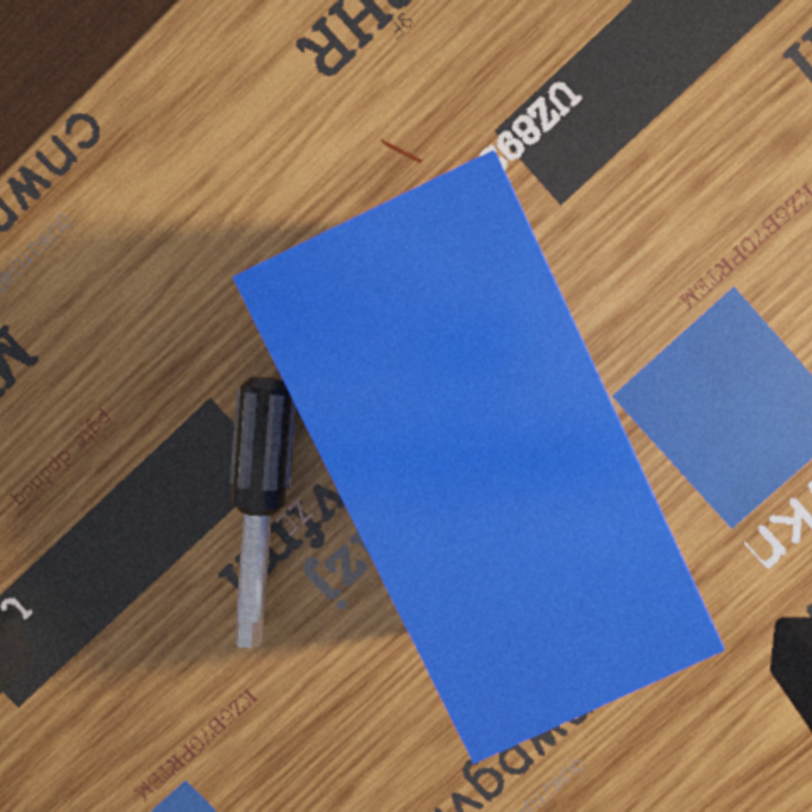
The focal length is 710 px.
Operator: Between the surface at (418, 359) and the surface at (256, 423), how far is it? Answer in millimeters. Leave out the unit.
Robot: 97
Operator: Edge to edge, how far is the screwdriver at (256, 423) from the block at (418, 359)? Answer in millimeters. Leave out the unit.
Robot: 19
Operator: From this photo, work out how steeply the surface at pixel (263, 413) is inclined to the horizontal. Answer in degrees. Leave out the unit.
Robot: 6
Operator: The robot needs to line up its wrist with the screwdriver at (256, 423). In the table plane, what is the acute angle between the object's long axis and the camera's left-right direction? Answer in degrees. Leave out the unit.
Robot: 85
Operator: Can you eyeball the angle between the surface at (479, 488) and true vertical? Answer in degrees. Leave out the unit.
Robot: 90
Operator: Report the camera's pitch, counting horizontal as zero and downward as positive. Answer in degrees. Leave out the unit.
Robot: 83
